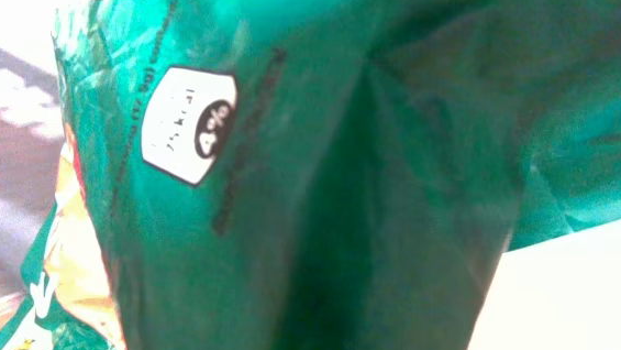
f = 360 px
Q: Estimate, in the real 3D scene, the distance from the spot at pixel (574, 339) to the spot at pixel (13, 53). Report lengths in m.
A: 1.027m
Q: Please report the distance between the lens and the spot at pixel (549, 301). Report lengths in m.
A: 0.574m
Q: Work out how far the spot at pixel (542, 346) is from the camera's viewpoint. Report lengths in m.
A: 0.627m
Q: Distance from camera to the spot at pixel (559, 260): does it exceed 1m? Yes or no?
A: No
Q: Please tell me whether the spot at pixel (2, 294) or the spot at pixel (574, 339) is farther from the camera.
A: The spot at pixel (574, 339)
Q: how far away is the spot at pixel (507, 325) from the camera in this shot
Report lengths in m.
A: 0.627m
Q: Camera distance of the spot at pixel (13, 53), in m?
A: 0.553m
